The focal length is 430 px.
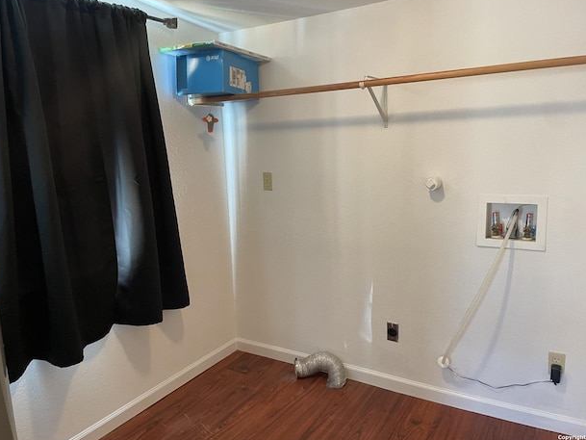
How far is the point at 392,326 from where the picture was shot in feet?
7.74

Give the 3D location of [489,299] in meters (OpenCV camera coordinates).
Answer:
(0.94, 0.38, 2.07)

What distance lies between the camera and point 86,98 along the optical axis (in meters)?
1.84

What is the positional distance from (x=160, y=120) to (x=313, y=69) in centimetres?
88

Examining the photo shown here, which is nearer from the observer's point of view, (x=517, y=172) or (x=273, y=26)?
(x=517, y=172)

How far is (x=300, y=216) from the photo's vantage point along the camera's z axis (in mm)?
2556

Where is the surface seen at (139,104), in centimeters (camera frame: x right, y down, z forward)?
(-72, -54, 201)

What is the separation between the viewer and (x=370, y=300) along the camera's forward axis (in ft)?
7.87

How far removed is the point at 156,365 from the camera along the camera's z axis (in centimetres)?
238

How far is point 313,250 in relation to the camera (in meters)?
2.55

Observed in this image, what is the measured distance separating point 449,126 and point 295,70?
920mm

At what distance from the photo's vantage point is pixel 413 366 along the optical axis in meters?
2.33

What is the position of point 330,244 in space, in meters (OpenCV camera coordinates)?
(0.22, 0.14, 2.48)

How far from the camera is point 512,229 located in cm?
197

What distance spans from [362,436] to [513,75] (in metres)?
1.78

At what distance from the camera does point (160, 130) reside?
2106mm

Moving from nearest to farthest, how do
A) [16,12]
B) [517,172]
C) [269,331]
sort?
[16,12] < [517,172] < [269,331]

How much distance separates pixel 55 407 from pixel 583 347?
2.33 meters

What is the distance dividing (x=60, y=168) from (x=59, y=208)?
0.54 feet

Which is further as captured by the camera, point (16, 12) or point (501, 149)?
point (501, 149)

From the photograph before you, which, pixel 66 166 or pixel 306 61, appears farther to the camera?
pixel 306 61

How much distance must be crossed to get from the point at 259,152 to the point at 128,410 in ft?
5.20

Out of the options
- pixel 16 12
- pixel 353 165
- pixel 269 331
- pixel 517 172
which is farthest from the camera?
pixel 269 331
